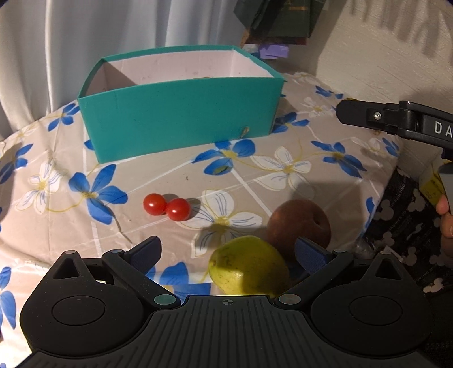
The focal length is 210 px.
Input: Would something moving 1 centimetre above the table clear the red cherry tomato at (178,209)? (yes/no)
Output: No
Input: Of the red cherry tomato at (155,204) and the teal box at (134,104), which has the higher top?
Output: The teal box
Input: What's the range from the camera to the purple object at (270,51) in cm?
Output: 51.3 centimetres
